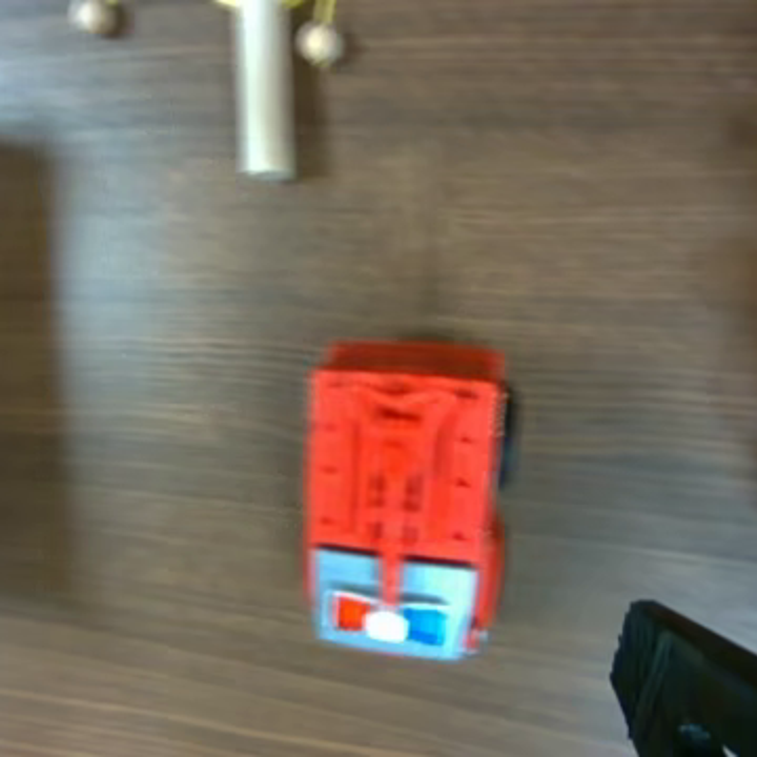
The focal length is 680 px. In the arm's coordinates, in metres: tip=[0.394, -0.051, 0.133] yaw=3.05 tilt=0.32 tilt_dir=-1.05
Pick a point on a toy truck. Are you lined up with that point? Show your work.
Toy truck: pixel (413, 413)
Where the gripper would land: (355, 467)
Error right in the image ≈ 0.013 m
Error up in the image ≈ 0.014 m
Image right, in the arm's axes = (cos(yaw), sin(yaw)) = (cos(3.05), sin(3.05)) = (-0.996, 0.091)
Image up, in the arm's axes = (-sin(yaw), cos(yaw)) = (-0.091, -0.996)
Move = error right × image right + error up × image up = 0.013 × (-0.996, 0.091) + 0.014 × (-0.091, -0.996) = (-0.014, -0.013) m
Goal = tip + move = (0.394, -0.051) + (-0.014, -0.013) = (0.380, -0.064) m
Length of the move = √((-0.014)² + (-0.013)²) = 0.019 m
Lined up (within 0.02 m)? 0.019 < 0.02, so yes
